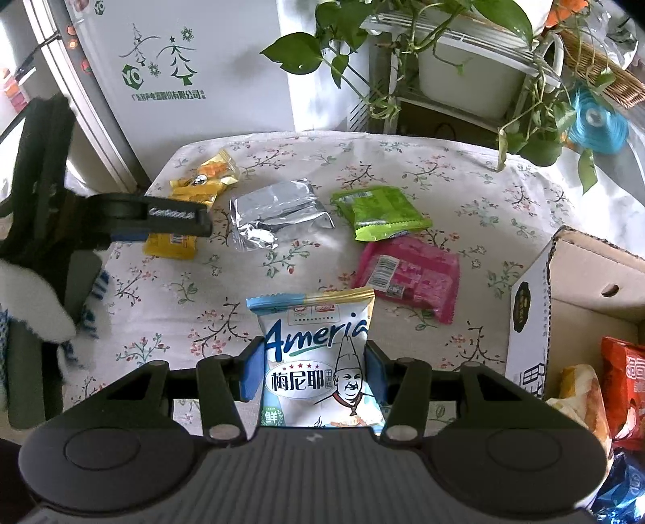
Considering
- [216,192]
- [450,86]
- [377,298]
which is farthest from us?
[450,86]

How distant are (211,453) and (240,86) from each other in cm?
41.1

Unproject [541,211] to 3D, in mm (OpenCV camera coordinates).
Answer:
(275, -78, 280)

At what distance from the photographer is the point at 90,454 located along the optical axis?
0.039 metres

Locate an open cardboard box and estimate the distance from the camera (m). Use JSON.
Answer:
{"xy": [532, 306], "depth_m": 0.174}

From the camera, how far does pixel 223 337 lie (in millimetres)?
227

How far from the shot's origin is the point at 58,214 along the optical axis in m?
0.114

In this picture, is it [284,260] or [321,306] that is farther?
[284,260]

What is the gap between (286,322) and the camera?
0.464 ft

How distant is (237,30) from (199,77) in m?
0.114

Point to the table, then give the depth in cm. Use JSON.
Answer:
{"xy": [403, 161], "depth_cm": 33.0}

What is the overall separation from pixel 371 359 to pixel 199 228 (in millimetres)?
135

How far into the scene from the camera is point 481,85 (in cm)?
40.4

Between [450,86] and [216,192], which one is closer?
[216,192]

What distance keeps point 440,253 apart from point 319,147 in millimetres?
211

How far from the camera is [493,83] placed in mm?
386

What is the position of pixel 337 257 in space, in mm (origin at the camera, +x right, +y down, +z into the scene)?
(21, -16, 260)

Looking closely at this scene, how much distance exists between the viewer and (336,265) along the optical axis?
25.6 centimetres

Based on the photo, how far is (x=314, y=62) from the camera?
0.226 meters
